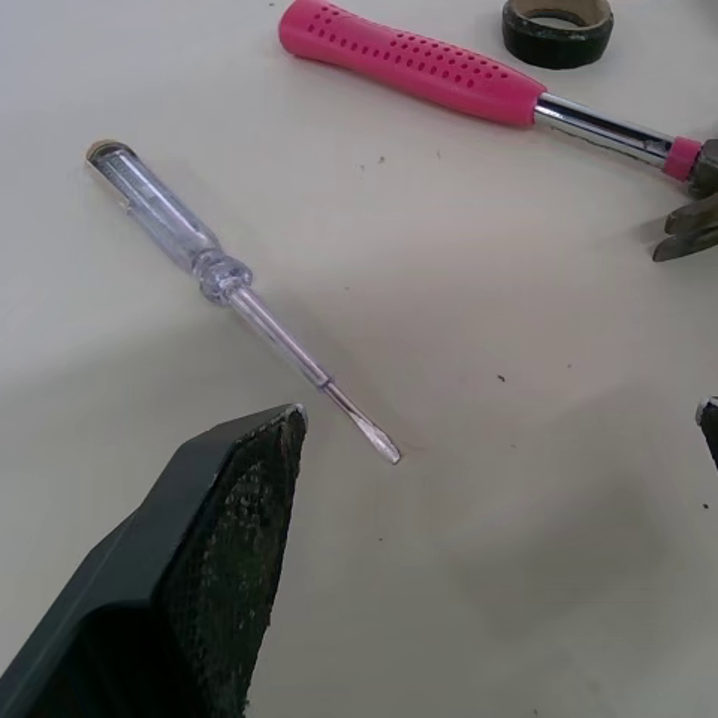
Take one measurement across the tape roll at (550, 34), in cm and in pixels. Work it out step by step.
Real span: about 3.5 cm
Endpoints: (503, 34), (611, 34)
Apparent span = 611 - 503 = 108 px
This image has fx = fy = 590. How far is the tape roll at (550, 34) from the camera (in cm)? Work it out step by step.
Distance from the camera = focal length * real span / apparent span = 590 * 3.5 / 108 = 19.1 cm
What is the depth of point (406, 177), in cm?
16.3
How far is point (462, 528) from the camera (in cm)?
11.0
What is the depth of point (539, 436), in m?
0.12
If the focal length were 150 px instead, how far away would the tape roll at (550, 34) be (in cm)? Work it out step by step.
Distance from the camera = focal length * real span / apparent span = 150 * 3.5 / 108 = 4.9 cm
